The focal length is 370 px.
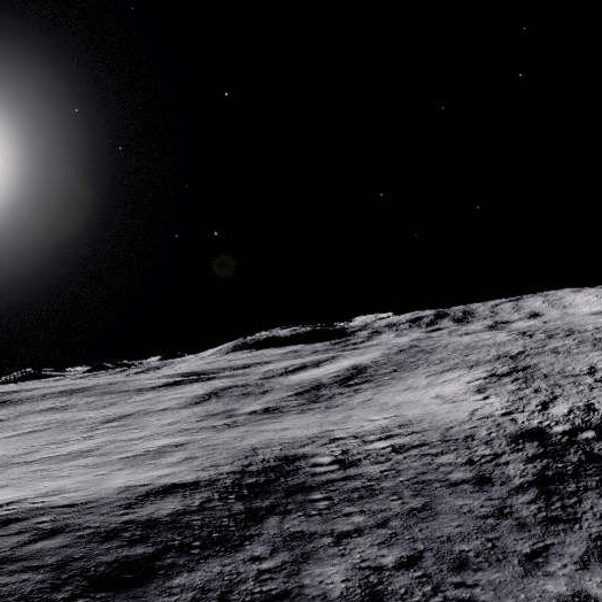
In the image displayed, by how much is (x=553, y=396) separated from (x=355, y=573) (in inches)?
897

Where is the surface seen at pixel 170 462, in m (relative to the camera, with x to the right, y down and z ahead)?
(-6.99, 8.77, 19.79)

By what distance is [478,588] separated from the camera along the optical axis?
29.3 feet

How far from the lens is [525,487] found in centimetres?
1396

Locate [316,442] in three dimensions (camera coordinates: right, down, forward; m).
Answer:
(0.91, 8.46, 21.73)

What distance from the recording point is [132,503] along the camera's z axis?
1438 cm

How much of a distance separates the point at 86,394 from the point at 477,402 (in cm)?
6251

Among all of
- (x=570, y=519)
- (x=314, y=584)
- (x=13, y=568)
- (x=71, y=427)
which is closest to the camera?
(x=314, y=584)

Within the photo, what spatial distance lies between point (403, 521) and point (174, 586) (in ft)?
23.5

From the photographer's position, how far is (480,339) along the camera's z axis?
209 ft

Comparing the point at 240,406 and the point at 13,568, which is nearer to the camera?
the point at 13,568

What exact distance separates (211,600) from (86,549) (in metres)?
4.69

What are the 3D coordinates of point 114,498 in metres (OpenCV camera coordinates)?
(-7.63, 8.14, 15.09)

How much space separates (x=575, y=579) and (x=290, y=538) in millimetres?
7449

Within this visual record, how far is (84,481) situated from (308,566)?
1261 centimetres

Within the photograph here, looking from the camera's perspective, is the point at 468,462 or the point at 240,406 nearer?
the point at 468,462

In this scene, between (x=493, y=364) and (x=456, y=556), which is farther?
(x=493, y=364)

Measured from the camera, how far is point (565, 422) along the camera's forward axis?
20.4 metres

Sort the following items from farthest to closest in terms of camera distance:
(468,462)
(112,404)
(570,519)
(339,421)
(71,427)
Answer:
(112,404), (71,427), (339,421), (468,462), (570,519)

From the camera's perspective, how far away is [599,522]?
37.4 ft

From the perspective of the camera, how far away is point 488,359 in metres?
44.9

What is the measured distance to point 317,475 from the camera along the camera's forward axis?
16.6m

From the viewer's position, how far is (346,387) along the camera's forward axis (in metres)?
42.3
